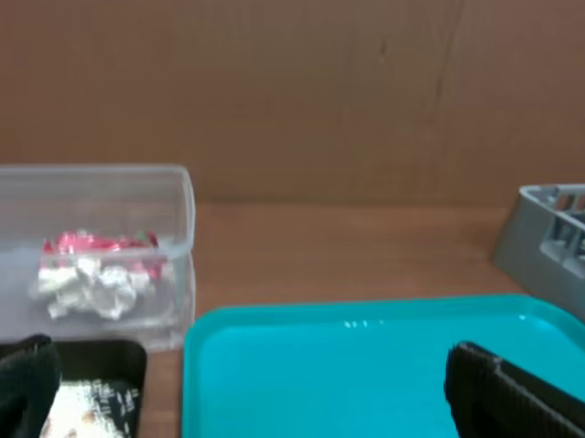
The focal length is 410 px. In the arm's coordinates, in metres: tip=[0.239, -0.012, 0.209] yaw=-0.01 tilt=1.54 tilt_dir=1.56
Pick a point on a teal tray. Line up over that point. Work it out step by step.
Teal tray: at (307, 371)
Where the gripper would land: below the image
Offset right in the image: about 0.065 m
Offset up in the image: about 0.187 m
Image right, in the arm's axes = (cos(yaw), sin(yaw)) = (cos(-0.01), sin(-0.01)) = (1.000, -0.010)
Image up, in the arm's axes = (-sin(yaw), cos(yaw)) = (0.010, 1.000)
Move = offset right * image right + offset up * image up = 0.065 * (1.000, -0.010) + 0.187 * (0.010, 1.000) = (0.067, 0.186) m
New position = tip + move = (0.239, -0.012) + (0.067, 0.186) = (0.306, 0.174) m
Length of the move = sqrt(0.067^2 + 0.186^2) = 0.198 m
Already lined up (within 0.02 m)? 0.198 >= 0.02, so no
